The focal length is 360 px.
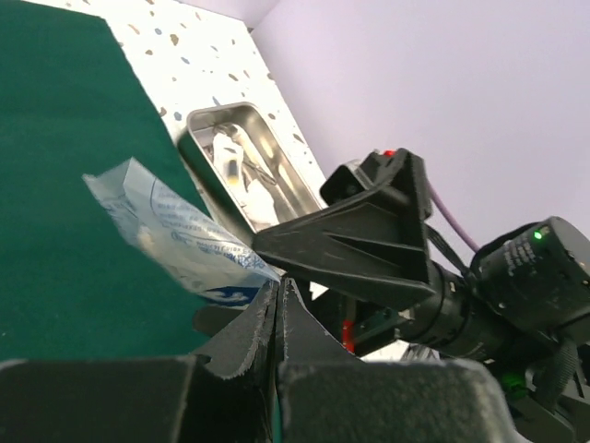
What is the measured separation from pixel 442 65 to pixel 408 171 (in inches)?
18.26

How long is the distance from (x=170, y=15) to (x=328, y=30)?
0.922 ft

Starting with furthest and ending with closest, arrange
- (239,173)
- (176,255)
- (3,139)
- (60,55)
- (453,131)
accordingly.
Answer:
(453,131) > (239,173) > (60,55) > (3,139) > (176,255)

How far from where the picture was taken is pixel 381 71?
24.90 inches

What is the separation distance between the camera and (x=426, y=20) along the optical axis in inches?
22.69

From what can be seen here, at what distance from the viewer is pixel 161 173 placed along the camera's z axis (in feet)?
1.374

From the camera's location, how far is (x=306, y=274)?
156 millimetres

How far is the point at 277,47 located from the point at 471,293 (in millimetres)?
653

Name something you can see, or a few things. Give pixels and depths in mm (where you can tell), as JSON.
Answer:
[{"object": "shiny steel tray", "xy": [206, 125], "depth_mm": 503}, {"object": "clear gauze packet", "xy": [176, 231]}]

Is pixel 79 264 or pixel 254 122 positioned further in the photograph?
pixel 254 122

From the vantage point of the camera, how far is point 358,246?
0.173 meters

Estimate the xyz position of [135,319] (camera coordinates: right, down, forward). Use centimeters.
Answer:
(-15.5, 8.9, 33.3)

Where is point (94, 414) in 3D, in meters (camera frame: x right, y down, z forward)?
(-0.018, 0.016, 0.030)

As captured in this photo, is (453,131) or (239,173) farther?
(453,131)

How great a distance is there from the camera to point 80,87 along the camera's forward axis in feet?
1.264

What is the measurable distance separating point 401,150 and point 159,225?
14.9 cm

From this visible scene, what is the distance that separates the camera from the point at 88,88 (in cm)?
39.1

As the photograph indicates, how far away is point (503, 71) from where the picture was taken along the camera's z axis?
0.539m
